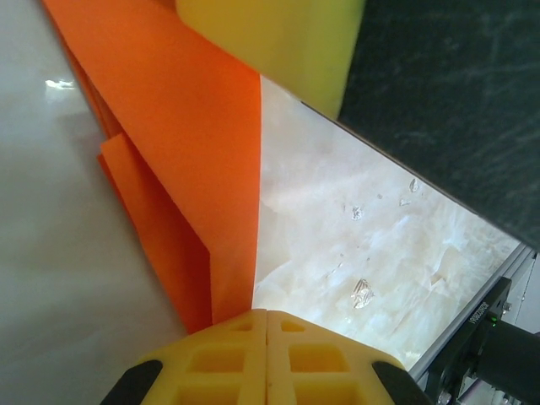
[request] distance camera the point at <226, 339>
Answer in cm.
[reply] 7.2 cm
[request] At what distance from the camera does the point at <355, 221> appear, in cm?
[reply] 13.1 cm
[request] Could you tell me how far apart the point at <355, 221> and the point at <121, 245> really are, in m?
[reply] 0.090 m
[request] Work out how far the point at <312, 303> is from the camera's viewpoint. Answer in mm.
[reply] 126 mm
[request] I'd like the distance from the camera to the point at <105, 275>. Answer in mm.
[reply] 70 mm
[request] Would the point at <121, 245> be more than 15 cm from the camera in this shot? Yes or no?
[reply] no
